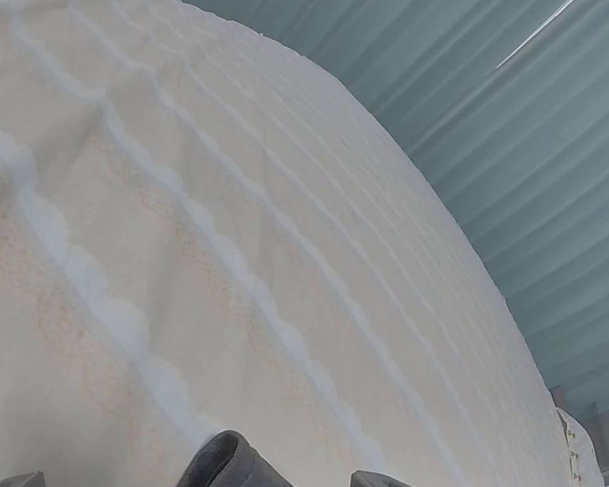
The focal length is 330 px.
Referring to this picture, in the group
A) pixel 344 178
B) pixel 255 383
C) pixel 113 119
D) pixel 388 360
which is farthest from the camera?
pixel 344 178

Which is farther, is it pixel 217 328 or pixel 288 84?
pixel 288 84

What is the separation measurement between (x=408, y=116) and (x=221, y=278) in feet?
4.792

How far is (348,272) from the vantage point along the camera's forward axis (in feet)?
0.896

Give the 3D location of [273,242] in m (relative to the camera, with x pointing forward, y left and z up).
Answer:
(0.219, 0.020, 0.001)

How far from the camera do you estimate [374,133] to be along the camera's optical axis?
87.8 cm

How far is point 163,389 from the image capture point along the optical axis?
0.107 meters

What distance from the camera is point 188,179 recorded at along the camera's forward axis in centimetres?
19.5

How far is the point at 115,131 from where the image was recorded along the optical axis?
0.175m

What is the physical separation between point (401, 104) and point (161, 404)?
1544mm

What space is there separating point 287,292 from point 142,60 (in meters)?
0.246

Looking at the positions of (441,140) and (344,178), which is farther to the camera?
(441,140)

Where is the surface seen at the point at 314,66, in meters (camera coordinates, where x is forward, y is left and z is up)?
(0.965, -0.050, 0.513)

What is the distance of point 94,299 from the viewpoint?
107mm

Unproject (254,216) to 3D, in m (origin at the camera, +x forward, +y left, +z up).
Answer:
(0.221, 0.032, 0.018)

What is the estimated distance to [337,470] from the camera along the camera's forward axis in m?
0.149

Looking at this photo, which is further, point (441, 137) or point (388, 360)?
point (441, 137)

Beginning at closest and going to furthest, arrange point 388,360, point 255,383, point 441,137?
point 255,383 → point 388,360 → point 441,137

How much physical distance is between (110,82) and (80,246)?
159mm

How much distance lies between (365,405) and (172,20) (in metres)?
0.506

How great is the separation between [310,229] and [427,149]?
1327 mm

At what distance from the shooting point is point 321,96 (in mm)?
698

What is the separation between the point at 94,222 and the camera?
127 mm
